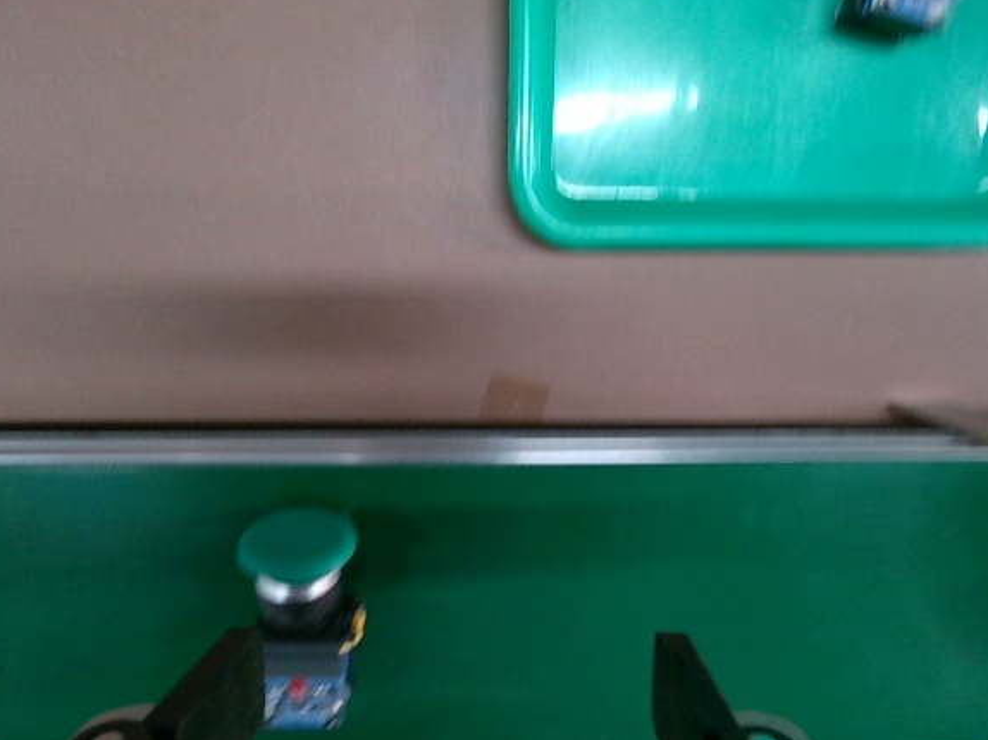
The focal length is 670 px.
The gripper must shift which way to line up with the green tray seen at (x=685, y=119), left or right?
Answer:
Should be right.
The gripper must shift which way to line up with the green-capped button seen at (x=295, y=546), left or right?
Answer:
Should be left.
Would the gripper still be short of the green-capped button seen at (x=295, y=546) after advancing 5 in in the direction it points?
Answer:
no
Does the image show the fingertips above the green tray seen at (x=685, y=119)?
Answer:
No.
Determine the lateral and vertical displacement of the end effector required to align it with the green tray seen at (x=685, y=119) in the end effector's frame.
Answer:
Move 0.089 m right and 0.169 m up.
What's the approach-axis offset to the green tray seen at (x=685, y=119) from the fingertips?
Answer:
0.143 m in the pointing direction.
